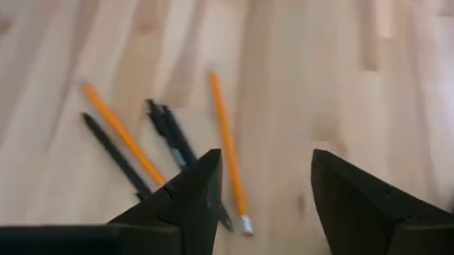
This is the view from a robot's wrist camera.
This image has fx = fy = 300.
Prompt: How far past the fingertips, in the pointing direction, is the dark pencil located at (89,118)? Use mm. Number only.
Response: 190

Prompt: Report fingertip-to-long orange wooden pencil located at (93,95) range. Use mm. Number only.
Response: 274

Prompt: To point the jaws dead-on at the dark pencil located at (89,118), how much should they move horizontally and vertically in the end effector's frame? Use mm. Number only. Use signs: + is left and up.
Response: (169, -57)

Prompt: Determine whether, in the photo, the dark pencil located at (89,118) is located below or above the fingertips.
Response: above

